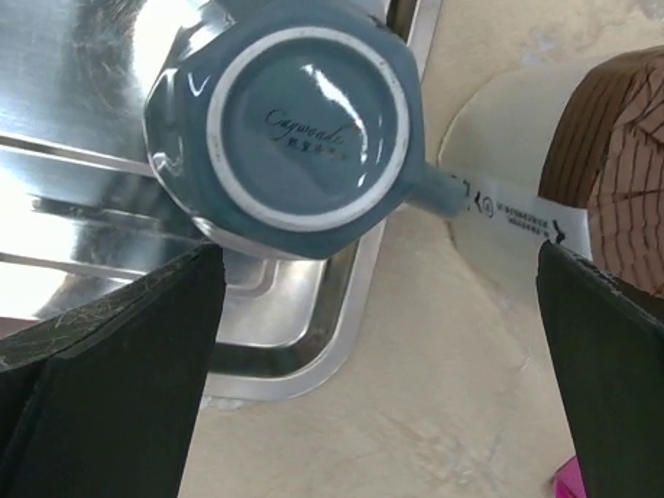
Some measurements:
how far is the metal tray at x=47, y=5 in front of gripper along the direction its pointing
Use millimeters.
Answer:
102 mm
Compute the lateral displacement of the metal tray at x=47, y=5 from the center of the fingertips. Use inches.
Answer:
left by 4.8 in
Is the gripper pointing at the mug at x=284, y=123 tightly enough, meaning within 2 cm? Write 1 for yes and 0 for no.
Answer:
0
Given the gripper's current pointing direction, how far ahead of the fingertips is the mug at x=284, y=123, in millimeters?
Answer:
13 mm
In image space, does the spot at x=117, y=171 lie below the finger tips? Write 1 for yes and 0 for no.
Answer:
0
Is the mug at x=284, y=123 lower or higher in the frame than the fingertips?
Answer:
higher
